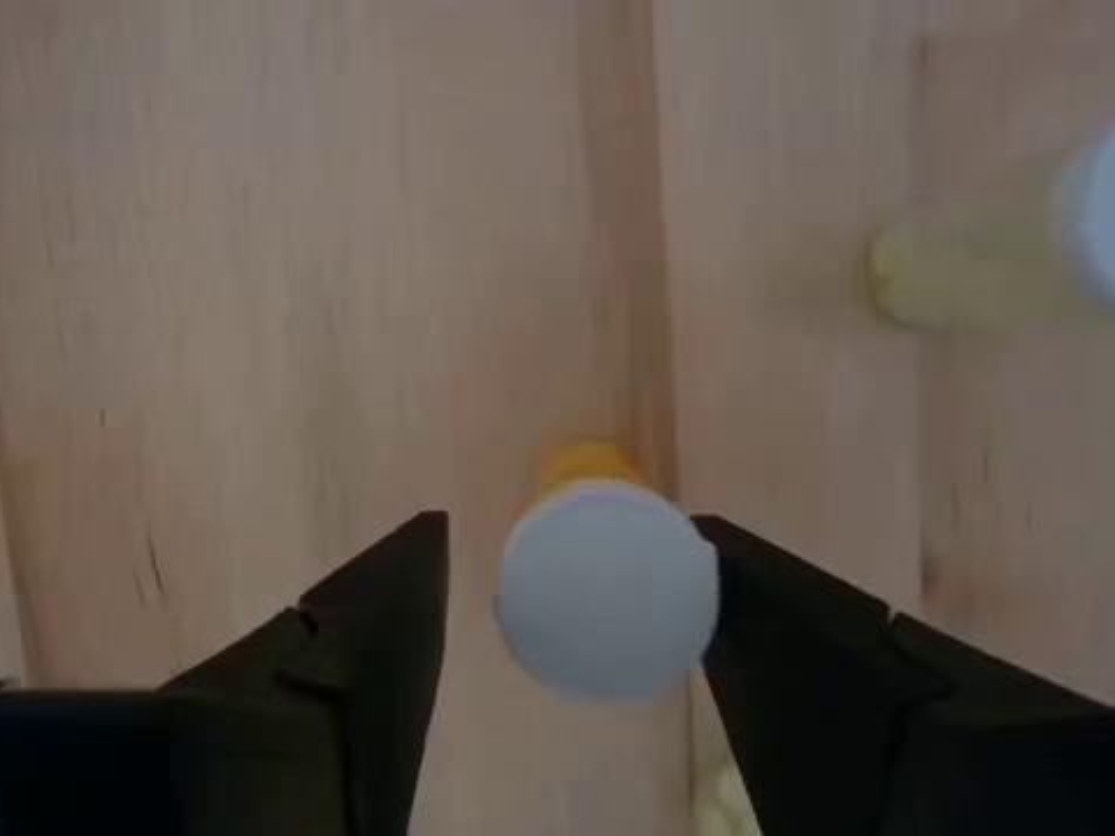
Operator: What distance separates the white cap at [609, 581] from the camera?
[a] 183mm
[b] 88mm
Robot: b
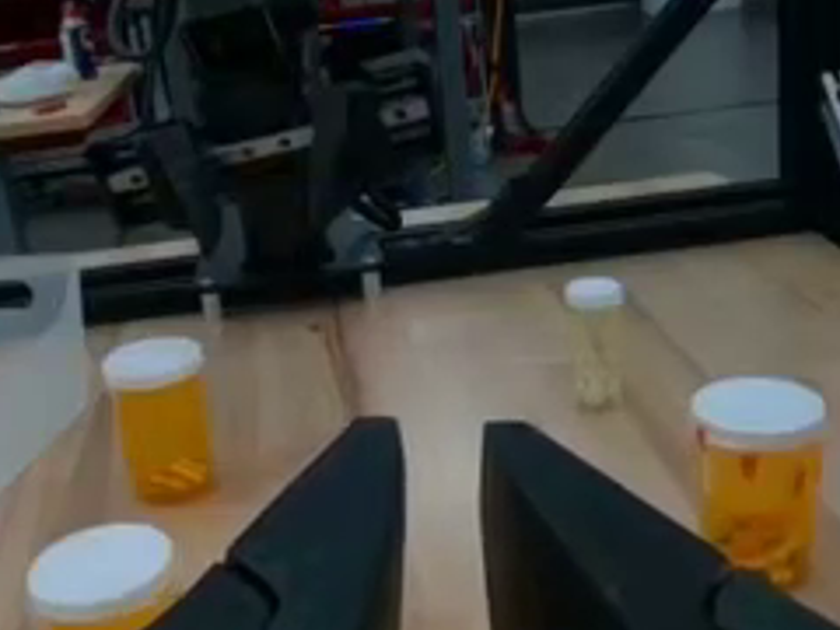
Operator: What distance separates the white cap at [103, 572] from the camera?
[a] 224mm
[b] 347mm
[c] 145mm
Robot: b
